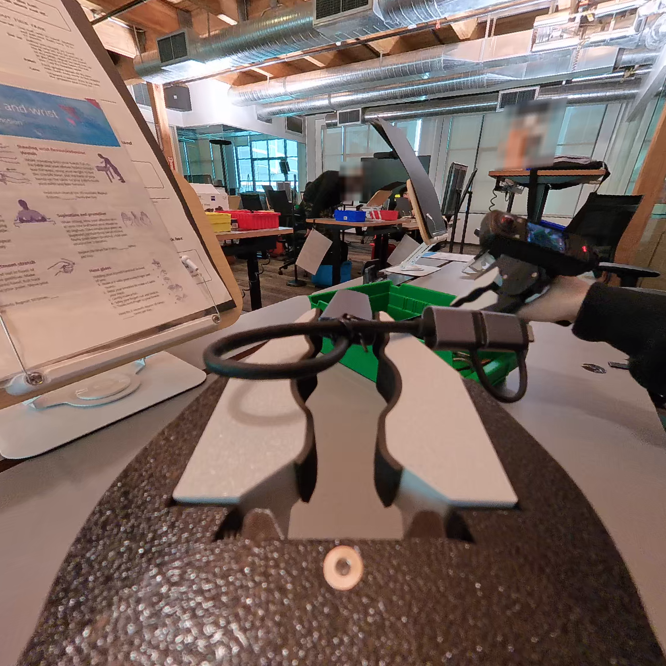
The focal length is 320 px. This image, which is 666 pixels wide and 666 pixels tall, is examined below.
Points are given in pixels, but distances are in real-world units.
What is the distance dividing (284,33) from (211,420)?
4991 millimetres

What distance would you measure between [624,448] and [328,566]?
0.462m

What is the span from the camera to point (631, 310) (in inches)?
12.95

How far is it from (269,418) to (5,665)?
0.872 feet

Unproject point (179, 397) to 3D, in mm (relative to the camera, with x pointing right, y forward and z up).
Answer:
(-209, 444, -91)

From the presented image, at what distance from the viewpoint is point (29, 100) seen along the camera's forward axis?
0.357 meters

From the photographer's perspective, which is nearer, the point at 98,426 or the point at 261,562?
the point at 261,562

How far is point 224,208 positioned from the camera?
8.176 feet

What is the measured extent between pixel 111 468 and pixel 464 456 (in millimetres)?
375

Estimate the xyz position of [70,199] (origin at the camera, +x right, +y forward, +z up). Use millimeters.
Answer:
(-277, 359, 139)

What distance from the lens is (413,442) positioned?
0.240 ft

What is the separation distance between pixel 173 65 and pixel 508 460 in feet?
20.797

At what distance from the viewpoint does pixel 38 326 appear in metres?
0.301

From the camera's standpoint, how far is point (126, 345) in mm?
341

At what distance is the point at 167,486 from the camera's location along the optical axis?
0.065 m

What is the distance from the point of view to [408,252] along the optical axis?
4.369 m

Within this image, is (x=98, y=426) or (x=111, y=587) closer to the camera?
(x=111, y=587)

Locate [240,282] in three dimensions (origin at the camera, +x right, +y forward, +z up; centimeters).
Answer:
(-114.3, 409.9, 60.2)

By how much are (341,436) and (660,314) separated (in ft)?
1.173

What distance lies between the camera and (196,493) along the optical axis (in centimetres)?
6.4
